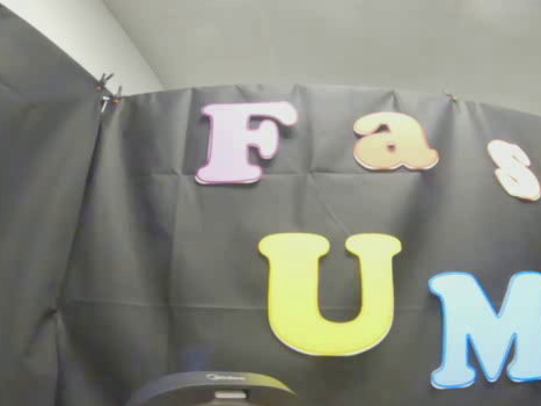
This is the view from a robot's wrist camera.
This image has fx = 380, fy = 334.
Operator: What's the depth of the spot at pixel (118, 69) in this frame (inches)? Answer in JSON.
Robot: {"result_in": 97}
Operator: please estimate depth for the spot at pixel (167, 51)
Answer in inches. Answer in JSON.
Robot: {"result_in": 115}
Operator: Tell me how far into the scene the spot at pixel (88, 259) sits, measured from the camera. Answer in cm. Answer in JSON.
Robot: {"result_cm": 94}
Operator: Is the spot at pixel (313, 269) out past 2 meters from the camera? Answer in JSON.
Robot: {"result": false}
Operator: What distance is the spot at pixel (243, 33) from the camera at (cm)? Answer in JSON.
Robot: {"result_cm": 268}
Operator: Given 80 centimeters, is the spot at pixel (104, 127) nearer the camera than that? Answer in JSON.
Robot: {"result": false}
